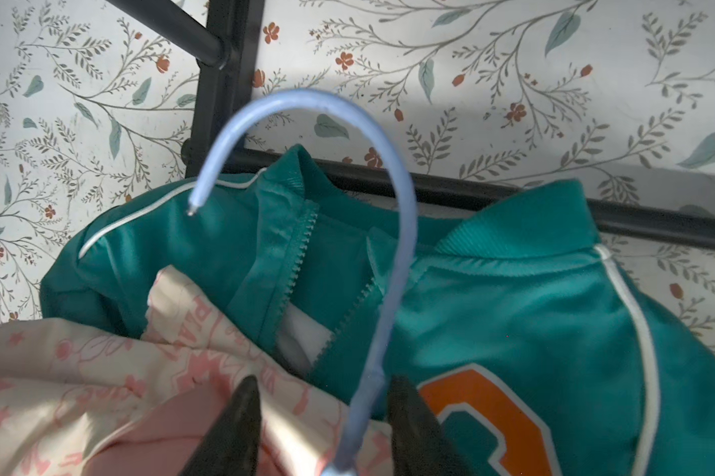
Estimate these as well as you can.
Q1. What's the remaining forward stroke to the teal jacket?
A. 7.3 centimeters B. 14.7 centimeters C. 3.6 centimeters D. 29.8 centimeters
A1. C. 3.6 centimeters

Q2. Is the teal jacket on the left or right of the gripper as seen in the photo?
A. left B. right
A2. B. right

